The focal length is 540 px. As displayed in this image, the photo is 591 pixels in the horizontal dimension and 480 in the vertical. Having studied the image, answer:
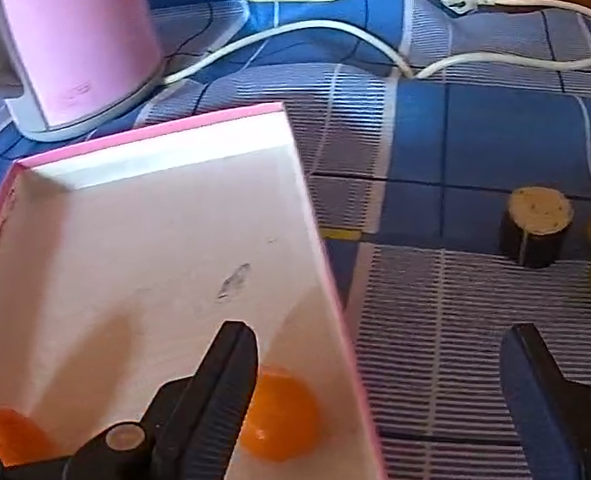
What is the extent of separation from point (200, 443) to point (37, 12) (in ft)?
1.13

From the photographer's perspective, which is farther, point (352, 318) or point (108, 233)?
point (108, 233)

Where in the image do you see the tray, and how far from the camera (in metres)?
(171,228), 0.295 metres

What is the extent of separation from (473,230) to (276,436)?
15.9 cm

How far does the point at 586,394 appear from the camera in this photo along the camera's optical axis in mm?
83

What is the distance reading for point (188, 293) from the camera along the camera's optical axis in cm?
26.1

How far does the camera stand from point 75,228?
0.31 metres

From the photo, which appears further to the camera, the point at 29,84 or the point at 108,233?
the point at 29,84

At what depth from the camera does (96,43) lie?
35.7 cm

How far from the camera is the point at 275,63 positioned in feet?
1.32

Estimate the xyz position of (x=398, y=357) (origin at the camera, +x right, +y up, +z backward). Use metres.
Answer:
(0.043, -0.051, -0.224)

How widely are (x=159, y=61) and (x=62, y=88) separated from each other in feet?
0.30

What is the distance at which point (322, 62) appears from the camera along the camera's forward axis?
38.7 cm

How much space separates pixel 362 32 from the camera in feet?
1.46

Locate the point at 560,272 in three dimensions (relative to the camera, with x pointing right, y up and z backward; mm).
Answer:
(132, -18, -246)

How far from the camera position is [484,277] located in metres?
0.25

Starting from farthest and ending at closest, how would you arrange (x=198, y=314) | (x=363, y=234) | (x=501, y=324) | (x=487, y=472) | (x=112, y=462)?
(x=363, y=234) → (x=198, y=314) → (x=501, y=324) → (x=487, y=472) → (x=112, y=462)

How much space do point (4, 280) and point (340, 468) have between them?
21.1 cm
